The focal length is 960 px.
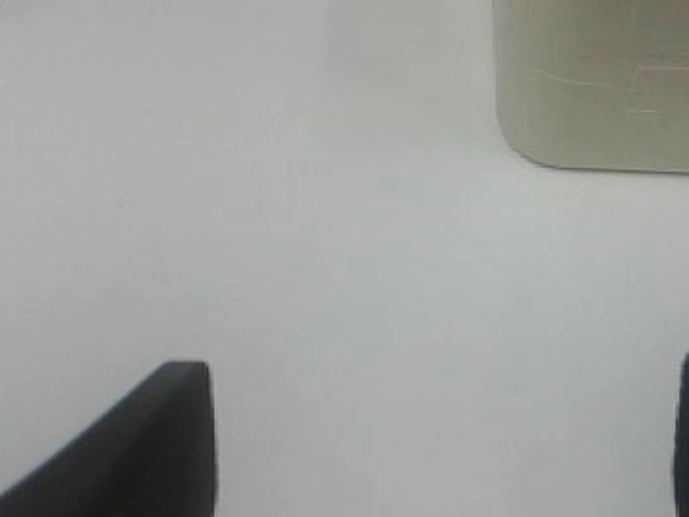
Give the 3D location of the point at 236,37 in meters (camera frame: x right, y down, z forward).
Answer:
(-0.057, -0.116, 0.507)

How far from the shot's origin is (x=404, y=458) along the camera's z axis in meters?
0.375

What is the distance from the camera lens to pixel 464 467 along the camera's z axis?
0.373 m

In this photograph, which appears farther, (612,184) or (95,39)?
(95,39)

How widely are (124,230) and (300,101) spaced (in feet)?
0.353

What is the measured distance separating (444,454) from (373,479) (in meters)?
0.029

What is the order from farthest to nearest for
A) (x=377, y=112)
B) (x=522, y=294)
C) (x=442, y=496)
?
(x=377, y=112) > (x=522, y=294) > (x=442, y=496)

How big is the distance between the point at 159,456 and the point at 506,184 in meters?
0.365

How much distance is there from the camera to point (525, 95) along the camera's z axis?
0.418 meters

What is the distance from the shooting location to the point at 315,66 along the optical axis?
0.494 metres

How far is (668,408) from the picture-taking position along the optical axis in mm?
384

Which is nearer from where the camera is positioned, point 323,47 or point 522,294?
point 522,294

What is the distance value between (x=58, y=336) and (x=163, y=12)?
0.643 feet

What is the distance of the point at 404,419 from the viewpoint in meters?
0.384

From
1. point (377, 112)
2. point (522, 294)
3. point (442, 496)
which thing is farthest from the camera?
point (377, 112)

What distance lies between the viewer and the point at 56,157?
46.2 cm

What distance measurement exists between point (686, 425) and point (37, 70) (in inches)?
17.27

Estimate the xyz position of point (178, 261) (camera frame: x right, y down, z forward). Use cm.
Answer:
(-7.1, 0.1, 42.7)

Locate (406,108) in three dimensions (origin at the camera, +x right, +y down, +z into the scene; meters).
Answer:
(0.031, -0.075, 0.477)

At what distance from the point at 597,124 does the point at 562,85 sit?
3.0 centimetres

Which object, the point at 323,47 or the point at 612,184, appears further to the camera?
the point at 323,47

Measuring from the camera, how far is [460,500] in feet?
1.199

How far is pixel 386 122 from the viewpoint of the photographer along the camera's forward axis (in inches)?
18.59
